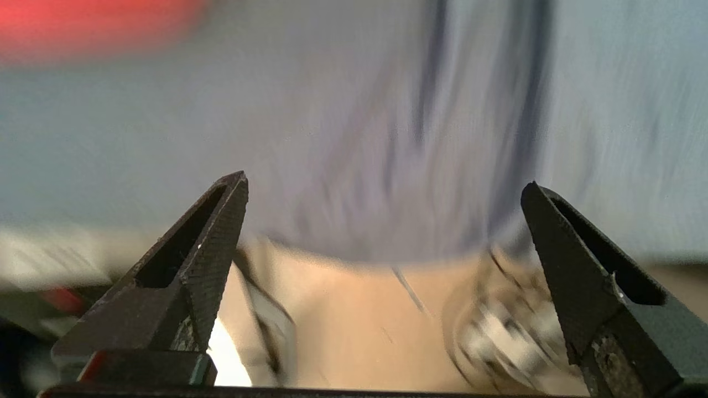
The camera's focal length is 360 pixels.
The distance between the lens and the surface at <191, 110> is 16 cm.
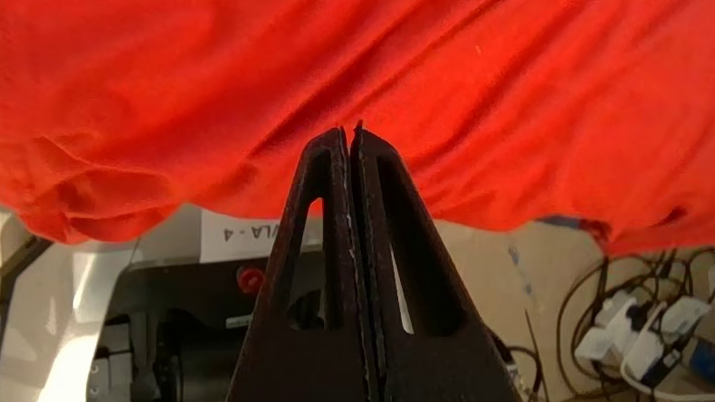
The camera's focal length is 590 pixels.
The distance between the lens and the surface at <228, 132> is 20 cm.
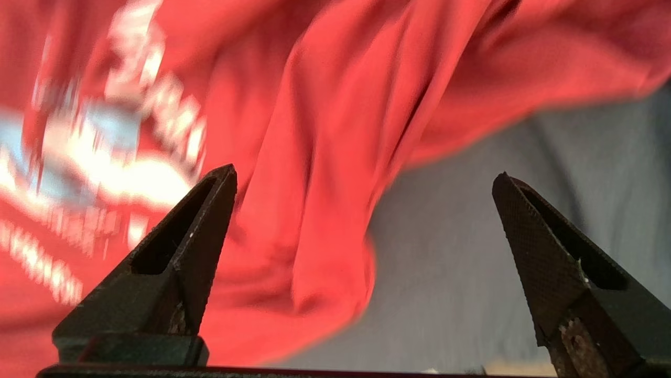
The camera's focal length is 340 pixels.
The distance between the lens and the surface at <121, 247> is 19 cm.
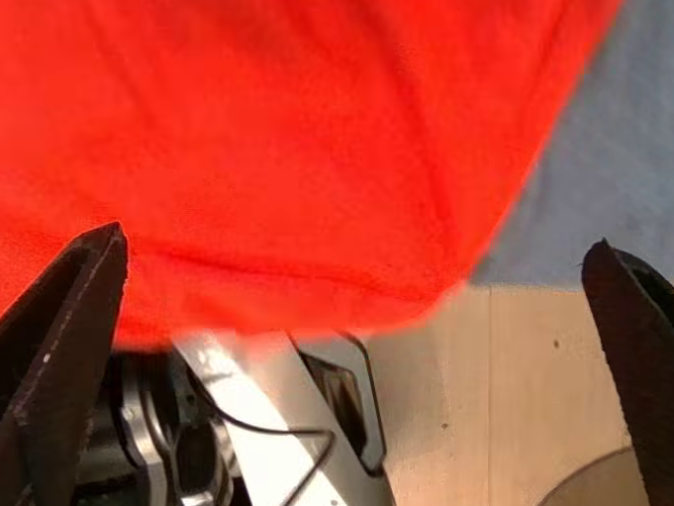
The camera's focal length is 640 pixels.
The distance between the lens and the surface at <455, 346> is 92 cm.
